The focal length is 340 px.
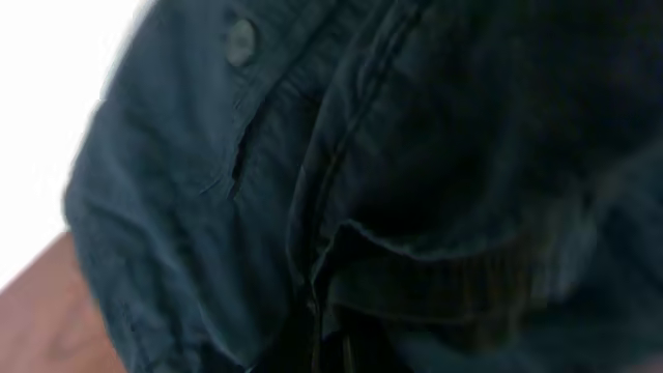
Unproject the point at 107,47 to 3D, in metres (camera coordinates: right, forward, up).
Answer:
(-0.149, 0.224, 0.093)

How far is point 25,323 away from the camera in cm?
34.9

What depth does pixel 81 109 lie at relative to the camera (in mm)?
252

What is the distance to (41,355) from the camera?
33.4 cm

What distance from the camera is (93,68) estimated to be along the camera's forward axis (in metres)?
0.23

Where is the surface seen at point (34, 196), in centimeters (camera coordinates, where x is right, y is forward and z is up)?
(-26.2, 29.6, -1.0)

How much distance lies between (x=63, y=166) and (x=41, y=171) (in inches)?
0.60

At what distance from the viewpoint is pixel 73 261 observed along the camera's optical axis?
0.34 m

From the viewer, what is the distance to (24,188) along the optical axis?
11.13 inches

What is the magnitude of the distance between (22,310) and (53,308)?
0.05m

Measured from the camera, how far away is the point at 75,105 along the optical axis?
0.25 m

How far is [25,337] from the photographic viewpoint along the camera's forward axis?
0.34 meters

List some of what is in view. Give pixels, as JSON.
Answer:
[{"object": "button", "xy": [240, 41]}]
